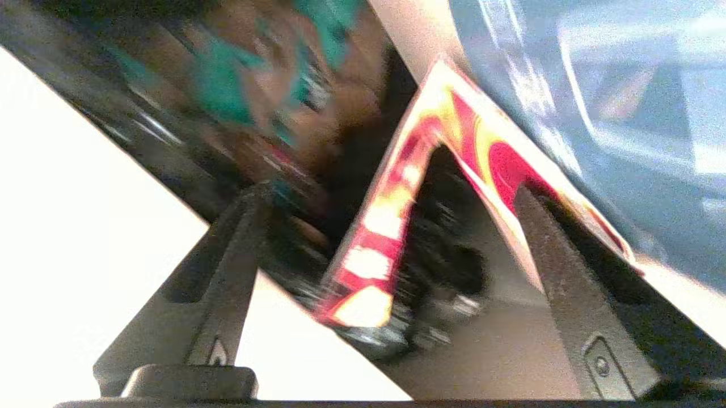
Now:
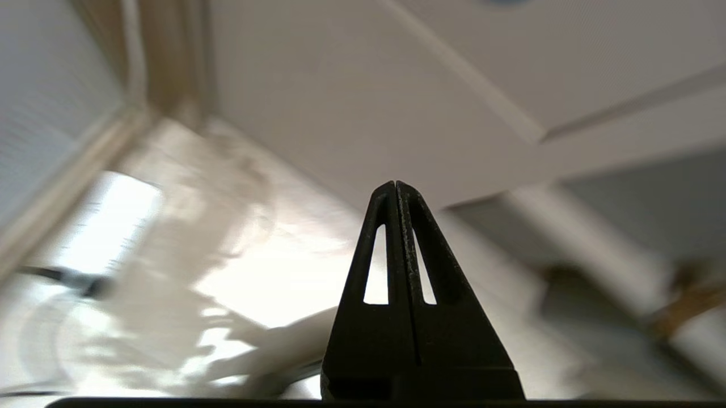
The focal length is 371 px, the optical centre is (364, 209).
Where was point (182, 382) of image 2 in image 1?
out of view
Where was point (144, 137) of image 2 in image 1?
out of view
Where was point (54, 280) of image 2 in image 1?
out of view
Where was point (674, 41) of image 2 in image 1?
out of view
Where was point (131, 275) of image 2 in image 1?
out of view
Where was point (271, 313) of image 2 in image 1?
out of view
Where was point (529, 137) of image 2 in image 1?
out of view
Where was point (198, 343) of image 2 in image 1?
out of view
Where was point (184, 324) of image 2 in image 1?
out of view
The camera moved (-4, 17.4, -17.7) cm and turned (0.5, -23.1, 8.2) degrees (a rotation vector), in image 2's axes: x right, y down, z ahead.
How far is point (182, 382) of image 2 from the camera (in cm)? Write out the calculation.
In image 1: out of view, so can't triangulate
Depth: about 70.7 cm
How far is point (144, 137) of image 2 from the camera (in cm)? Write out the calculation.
In image 1: out of view, so can't triangulate
Depth: about 68.3 cm
